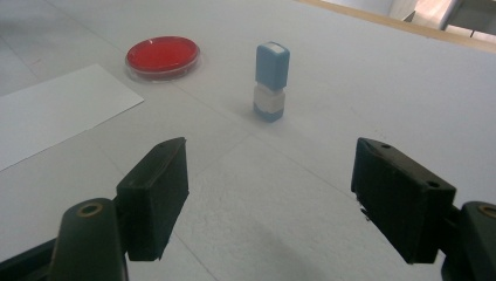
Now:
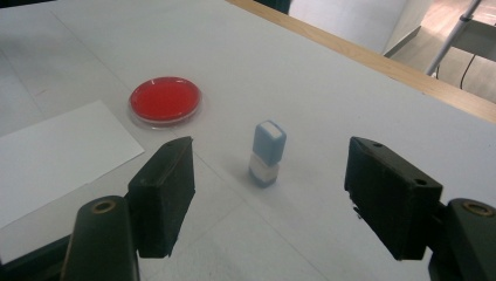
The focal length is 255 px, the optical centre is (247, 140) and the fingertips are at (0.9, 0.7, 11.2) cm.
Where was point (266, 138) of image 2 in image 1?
[268, 55]
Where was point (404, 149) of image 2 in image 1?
[413, 81]
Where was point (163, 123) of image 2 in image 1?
[161, 74]
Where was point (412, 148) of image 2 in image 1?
[422, 80]
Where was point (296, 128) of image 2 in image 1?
[300, 72]
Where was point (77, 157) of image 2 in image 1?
[75, 110]
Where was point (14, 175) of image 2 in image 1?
[11, 128]
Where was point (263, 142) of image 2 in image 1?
[266, 60]
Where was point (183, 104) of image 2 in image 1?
[181, 58]
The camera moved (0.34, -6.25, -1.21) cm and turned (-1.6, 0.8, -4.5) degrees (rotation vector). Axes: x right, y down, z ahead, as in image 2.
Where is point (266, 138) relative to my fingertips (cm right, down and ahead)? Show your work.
Same point in image 1: (268, 55)
Lens distortion: small
With the camera's turn undone = (268, 55) rotated by (1.6, -0.8, 4.5) degrees = (272, 49)
Disparity in y = 49 - 138 = -89 px
Pixels from centre = 49 - 140 = -91 px
Depth = (focal length × move down - pixels from centre × move ahead) / disparity = (255 × (-6.25) - (-91) × (-1.21)) / (-89) = (-1593.75 - 110.11) / (-89) = -1703.86 / (-89) = 19.1 cm
Right of the camera = (x - centre x) × depth / focal length = (266 - 247) × 19.1 / 255 = 1.4 cm
Down from the camera = (y - centre y) × depth / focal length = (138 - 140) × 19.1 / 255 = -0.1 cm
From the fingertips = (right, down, depth) - fingertips = (1.4, -0.1, 19.1) - (0.9, 0.7, 11.2) = (0.5, -0.8, 7.9) cm
Between the fingers? no
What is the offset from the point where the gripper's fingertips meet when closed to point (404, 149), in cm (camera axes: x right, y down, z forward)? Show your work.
Same point in image 1: (413, 81)
Lens distortion: small
With the camera's turn undone = (413, 81) rotated by (1.6, -0.8, 4.5) degrees = (413, 87)
Disparity in y = 87 - 149 = -62 px
Pixels from centre = 87 - 140 = -53 px
Depth = (focal length × move down - pixels from centre × move ahead) / disparity = (255 × (-6.25) - (-53) × (-1.21)) / (-62) = (-1593.75 - 64.13) / (-62) = -1657.88 / (-62) = 26.7 cm
Right of the camera = (x - centre x) × depth / focal length = (404 - 247) × 26.7 / 255 = 16.4 cm
Down from the camera = (y - centre y) × depth / focal length = (149 - 140) × 26.7 / 255 = 0.9 cm
From the fingertips = (right, down, depth) - fingertips = (16.4, 0.9, 26.7) - (0.9, 0.7, 11.2) = (15.5, 0.2, 15.5) cm
Between the fingers? no
